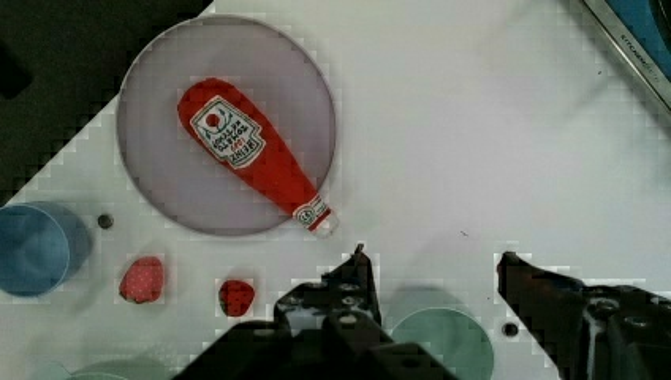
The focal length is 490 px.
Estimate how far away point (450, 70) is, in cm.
57.2
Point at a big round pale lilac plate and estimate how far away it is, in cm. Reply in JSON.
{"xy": [159, 182], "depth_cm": 54.9}
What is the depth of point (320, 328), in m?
0.109
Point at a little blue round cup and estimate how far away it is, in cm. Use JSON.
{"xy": [30, 246], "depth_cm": 53.8}
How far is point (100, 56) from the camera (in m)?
1.216
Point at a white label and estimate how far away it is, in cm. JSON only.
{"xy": [246, 155], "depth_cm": 51.4}
